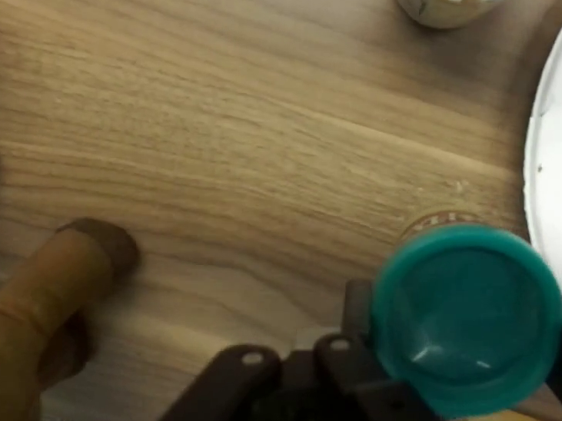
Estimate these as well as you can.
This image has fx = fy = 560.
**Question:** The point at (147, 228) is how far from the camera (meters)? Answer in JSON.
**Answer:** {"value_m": 0.245}

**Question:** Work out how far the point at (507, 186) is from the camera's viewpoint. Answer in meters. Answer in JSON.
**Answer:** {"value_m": 0.212}

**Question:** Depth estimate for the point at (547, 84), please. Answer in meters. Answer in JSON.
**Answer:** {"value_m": 0.188}

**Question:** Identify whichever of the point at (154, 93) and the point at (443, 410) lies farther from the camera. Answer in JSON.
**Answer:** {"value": "point at (154, 93)"}

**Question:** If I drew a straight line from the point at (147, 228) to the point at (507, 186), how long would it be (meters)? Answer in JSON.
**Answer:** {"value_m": 0.148}

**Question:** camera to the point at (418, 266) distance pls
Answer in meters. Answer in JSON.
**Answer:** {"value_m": 0.142}

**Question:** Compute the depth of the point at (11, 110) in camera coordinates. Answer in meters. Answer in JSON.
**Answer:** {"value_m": 0.243}

